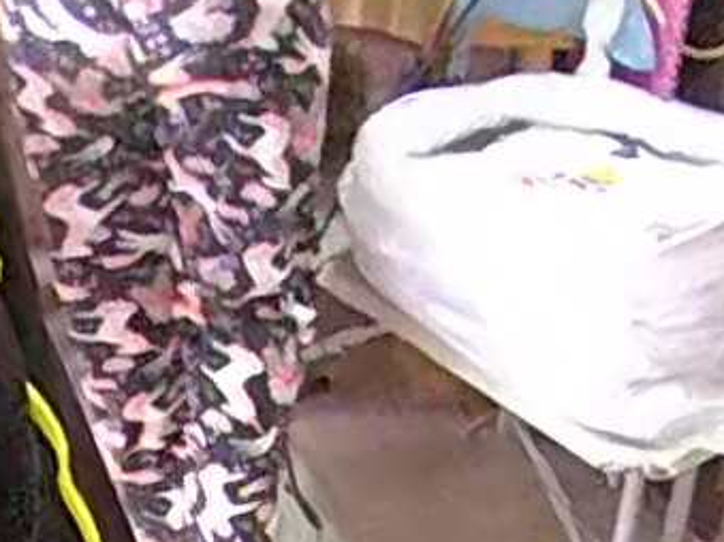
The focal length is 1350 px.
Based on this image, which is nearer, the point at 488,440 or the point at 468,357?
the point at 468,357

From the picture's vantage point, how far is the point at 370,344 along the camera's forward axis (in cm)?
203.1

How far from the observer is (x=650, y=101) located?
1.706 metres

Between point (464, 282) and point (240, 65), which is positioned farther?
point (464, 282)

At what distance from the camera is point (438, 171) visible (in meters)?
1.729

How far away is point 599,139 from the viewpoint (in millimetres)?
1695

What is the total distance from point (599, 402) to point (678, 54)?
1.526ft

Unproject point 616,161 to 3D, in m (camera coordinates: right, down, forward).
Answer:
(0.313, -0.136, 1.645)

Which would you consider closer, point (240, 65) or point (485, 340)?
point (240, 65)

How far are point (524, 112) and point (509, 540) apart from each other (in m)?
0.607

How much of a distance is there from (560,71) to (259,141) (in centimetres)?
61.3

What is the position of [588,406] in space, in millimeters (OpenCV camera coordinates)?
(256, 154, 1517)

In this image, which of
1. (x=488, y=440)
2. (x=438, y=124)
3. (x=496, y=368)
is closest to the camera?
(x=496, y=368)

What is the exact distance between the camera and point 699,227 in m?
1.437

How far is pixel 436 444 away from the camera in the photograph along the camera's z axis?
1984mm

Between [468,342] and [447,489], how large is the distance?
463 mm

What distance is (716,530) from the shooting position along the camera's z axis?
187.7 cm

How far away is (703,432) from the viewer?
143.9cm

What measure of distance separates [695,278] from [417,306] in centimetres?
35.1

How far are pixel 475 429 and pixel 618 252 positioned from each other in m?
0.543

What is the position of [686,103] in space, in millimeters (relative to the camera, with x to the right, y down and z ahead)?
(410, -212, 1679)

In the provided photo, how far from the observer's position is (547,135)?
5.623ft

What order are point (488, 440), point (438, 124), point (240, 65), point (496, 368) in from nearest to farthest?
point (240, 65) < point (496, 368) < point (438, 124) < point (488, 440)
